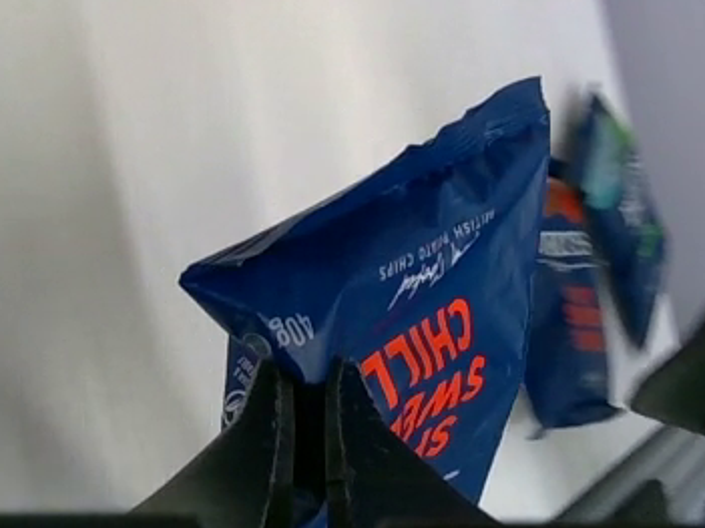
Can you measure the surface at (47, 374) to the surface at (254, 270)?
a) 8.3 cm
b) 17.1 cm
b
what depth is the surface at (47, 374) at
a) 47.6 cm
b) 27.3 cm
b
Say which is more distant from the camera: the surface at (615, 29) or the surface at (531, 512).
a) the surface at (531, 512)
b) the surface at (615, 29)
b
What depth does the camera see the surface at (254, 270) at?
a) 7.1 cm
b) 13.4 cm
b
How do the surface at (406, 25) and the surface at (47, 239) compare, which is closer to the camera?
a) the surface at (406, 25)
b) the surface at (47, 239)
b
What is the distance between the camera and the surface at (374, 328)?
a) 22.0 cm
b) 15.5 cm
b
Distance from the surface at (47, 239) to the surface at (406, 25)?
a) 80.3 cm
b) 48.4 cm
c) 29.2 cm
c
